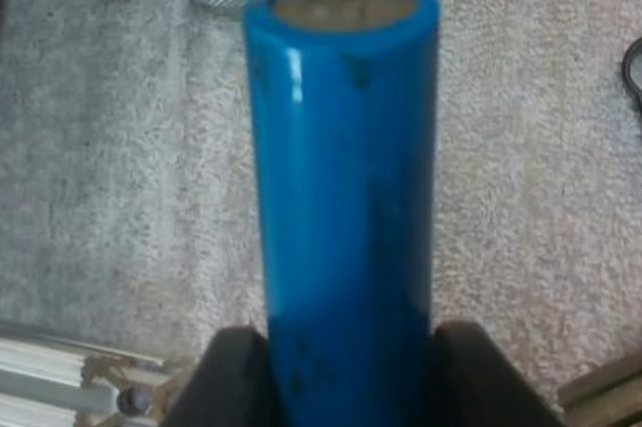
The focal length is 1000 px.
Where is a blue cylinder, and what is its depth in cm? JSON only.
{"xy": [343, 41], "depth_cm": 7.1}
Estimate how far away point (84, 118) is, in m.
0.320
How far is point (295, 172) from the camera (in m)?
0.077
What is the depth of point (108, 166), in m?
0.315
